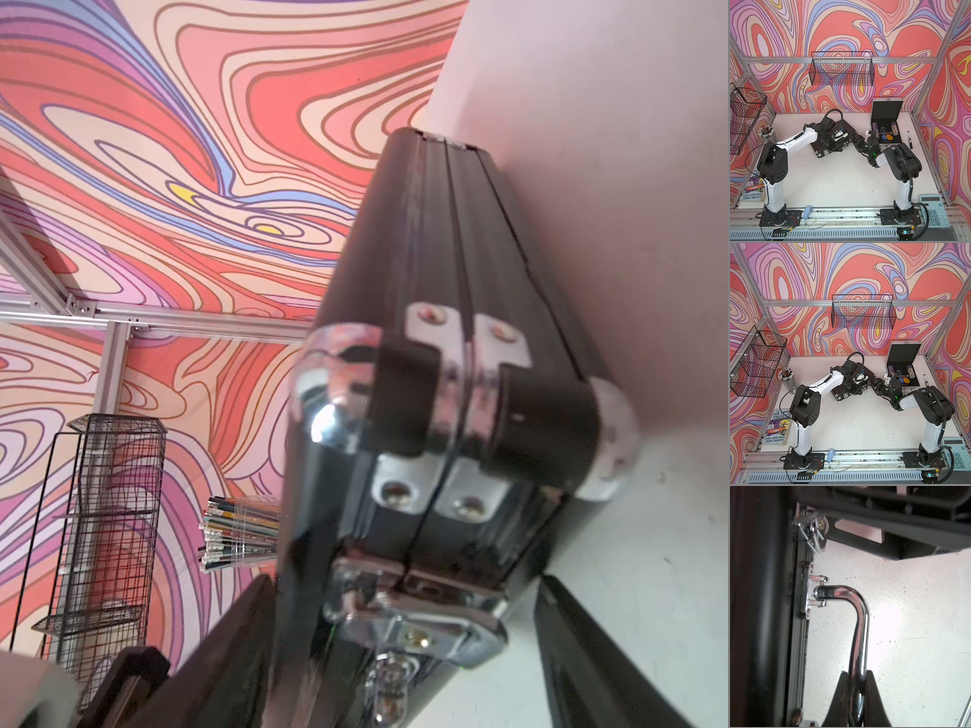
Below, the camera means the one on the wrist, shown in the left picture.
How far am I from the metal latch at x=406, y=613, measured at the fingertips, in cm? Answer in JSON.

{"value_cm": 0.9}

